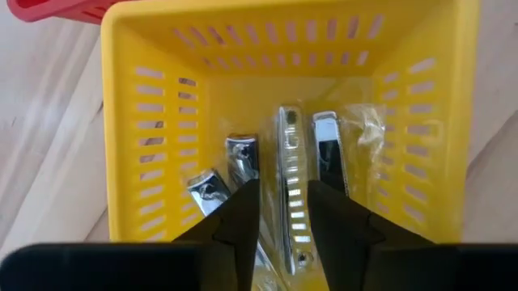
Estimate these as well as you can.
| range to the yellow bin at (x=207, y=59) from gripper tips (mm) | 67 |
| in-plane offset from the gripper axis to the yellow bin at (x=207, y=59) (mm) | left: 33, up: 53 |
